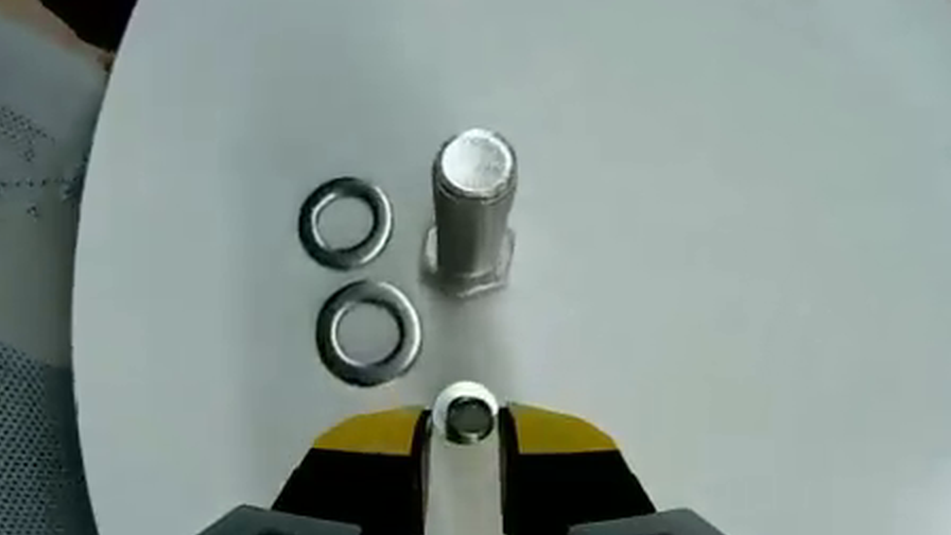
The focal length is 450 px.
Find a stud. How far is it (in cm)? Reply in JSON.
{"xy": [474, 211], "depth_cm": 10.0}
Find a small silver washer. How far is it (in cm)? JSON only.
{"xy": [465, 417], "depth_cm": 12.2}
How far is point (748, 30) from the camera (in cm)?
21.1
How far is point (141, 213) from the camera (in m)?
0.17
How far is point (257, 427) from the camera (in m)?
0.13
